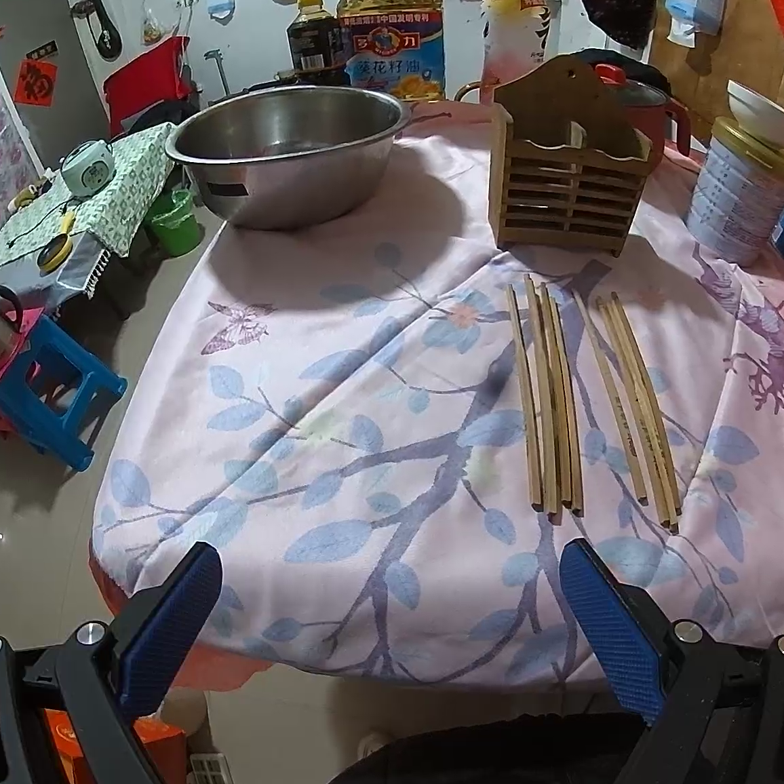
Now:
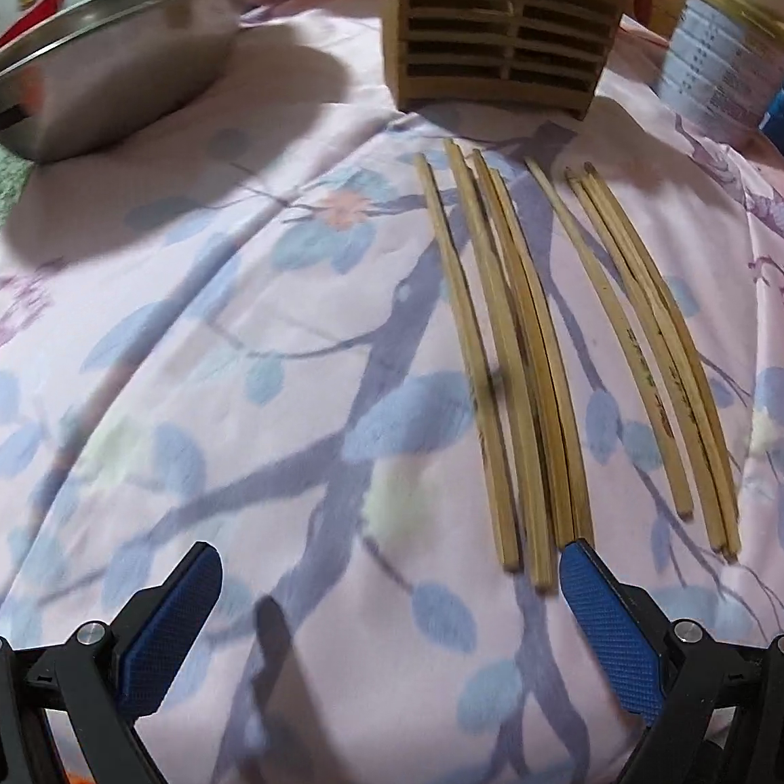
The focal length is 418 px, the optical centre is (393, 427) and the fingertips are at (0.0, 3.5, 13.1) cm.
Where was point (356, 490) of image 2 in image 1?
[462, 459]
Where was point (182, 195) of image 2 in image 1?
[361, 285]
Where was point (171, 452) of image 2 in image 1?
[363, 430]
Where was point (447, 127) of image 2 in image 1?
[526, 263]
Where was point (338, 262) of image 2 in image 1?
[460, 347]
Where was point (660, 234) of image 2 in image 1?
[654, 341]
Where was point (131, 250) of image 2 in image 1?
[328, 313]
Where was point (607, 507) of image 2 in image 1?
[592, 488]
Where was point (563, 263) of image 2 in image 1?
[584, 358]
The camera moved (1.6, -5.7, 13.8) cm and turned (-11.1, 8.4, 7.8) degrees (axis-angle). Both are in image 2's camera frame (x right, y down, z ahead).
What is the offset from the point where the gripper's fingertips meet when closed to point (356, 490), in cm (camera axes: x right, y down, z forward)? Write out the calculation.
In image 1: (462, 459)
Lens distortion: small
Without the rotation = (462, 459) rotated by (11.1, -8.4, -7.8) degrees = (398, 372)
Parallax in y = 372 - 490 = -118 px
Pixels from centre = 372 - 427 = -55 px
Depth = (focal length * move down - pixels from centre * move ahead) / parallax = (418 * (-5.7) - (-55) * 13.8) / (-118) = (-2382.6 - (-759)) / (-118) = -1623.6 / (-118) = 13.8 cm
Right of the camera = (x - centre x) * depth / focal length = (356 - 393) * 13.8 / 418 = -1.2 cm
Down from the camera = (y - centre y) * depth / focal length = (490 - 427) * 13.8 / 418 = 2.1 cm
Offset = (right, down, depth) - fingertips = (-1.2, 2.1, 13.8) - (0.0, 3.5, 13.1) = (-1.2, -1.4, 0.7) cm
If I closed now, would that point be between the fingertips? maybe
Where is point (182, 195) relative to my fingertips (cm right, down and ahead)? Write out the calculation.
In image 1: (361, 285)
Lens distortion: too large to triangulate
Estimated depth ~ 18.2 cm
Right of the camera ~ -11.6 cm
Down from the camera ~ -12.8 cm
Offset = (right, down, depth) - fingertips = (-11.6, -12.8, 18.2) - (0.0, 3.5, 13.1) = (-11.6, -16.3, 5.1) cm
If I closed now, would that point be between the fingertips? no
